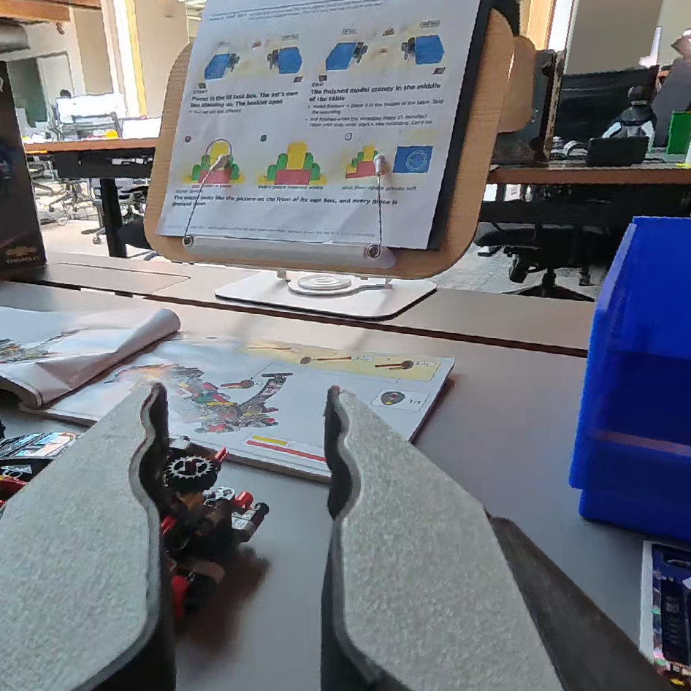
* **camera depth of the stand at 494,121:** 56.8 cm
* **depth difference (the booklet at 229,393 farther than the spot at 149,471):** 32.3 cm
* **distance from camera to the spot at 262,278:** 76.8 cm
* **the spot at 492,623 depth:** 7.5 cm
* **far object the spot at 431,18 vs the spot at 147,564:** The spot at 431,18
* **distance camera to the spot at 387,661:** 6.7 cm
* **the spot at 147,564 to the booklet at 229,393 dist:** 35.3 cm
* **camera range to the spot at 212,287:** 73.7 cm
